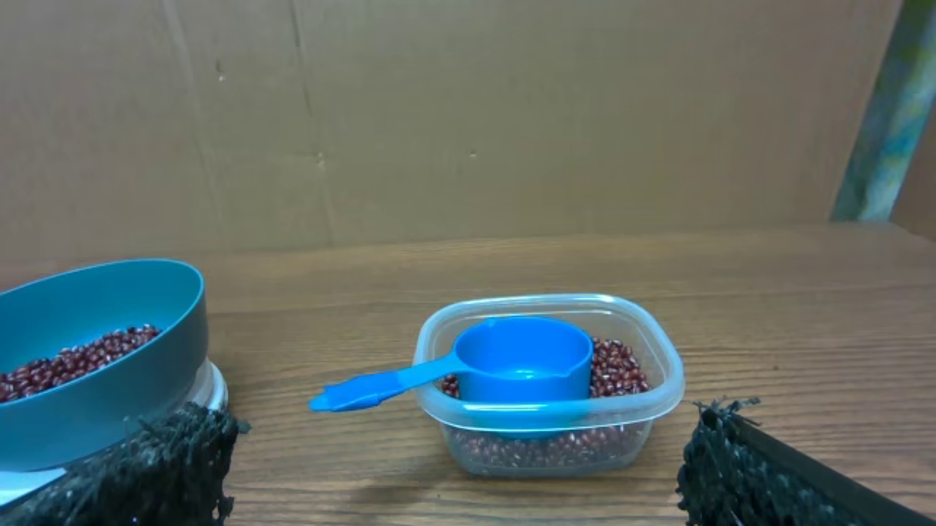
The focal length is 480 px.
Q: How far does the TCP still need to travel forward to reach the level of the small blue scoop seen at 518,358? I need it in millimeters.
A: Something like 208 millimeters.
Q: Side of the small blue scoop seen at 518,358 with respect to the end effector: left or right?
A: Looks like right.
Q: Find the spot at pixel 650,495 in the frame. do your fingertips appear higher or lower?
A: In the frame, the fingertips appear higher than the spot at pixel 650,495.
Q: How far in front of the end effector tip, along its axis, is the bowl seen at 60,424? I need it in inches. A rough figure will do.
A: 5 inches more.
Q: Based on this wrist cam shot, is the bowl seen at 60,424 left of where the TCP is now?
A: yes
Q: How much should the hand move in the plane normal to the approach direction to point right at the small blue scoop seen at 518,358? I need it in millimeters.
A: The gripper should go 37 millimeters to the right and 133 millimeters down.
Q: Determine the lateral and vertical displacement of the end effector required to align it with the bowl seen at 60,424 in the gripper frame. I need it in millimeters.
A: To center the bowl seen at 60,424 on the tool axis, the gripper moves 214 millimeters to the left and 111 millimeters down.
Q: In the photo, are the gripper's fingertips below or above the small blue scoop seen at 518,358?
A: The gripper's fingertips appear below the small blue scoop seen at 518,358 in the photo.
